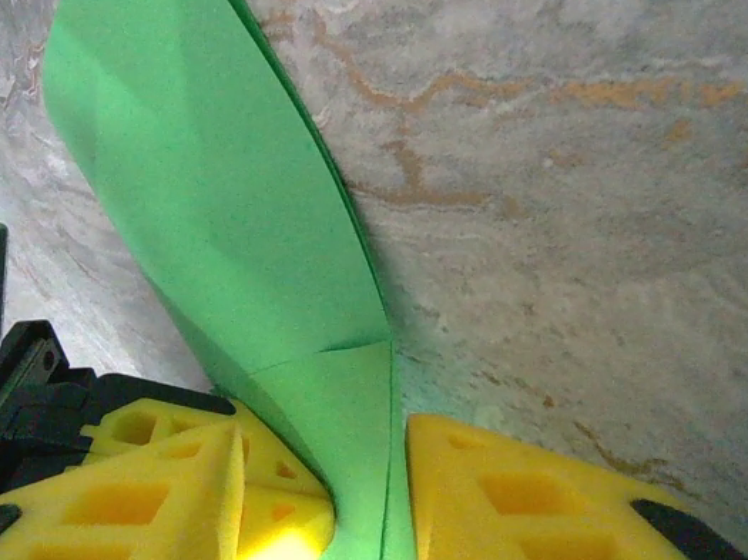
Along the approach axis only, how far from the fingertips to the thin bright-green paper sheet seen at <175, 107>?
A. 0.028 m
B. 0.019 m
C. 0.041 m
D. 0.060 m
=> D
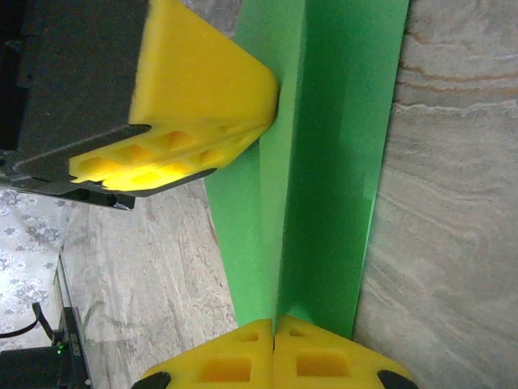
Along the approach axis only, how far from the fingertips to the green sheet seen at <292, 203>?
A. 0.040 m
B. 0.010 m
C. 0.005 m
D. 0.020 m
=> D
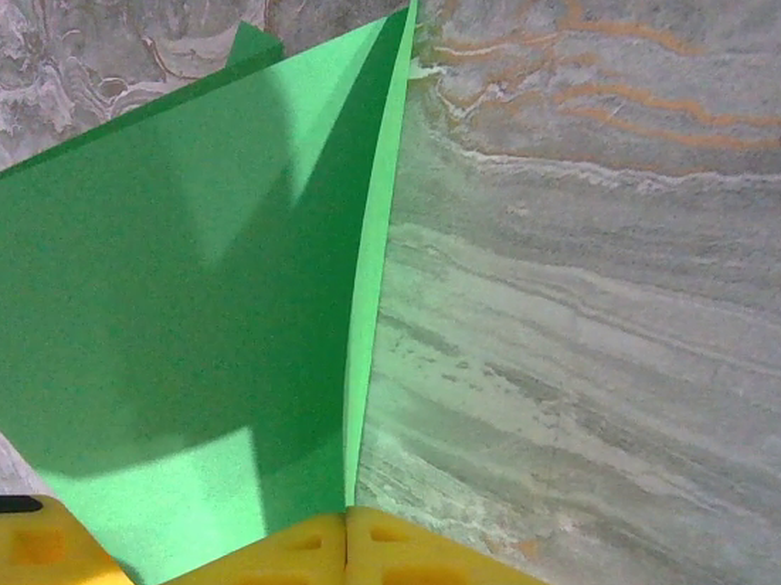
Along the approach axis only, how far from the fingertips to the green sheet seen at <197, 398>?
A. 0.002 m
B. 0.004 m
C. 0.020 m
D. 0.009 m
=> C
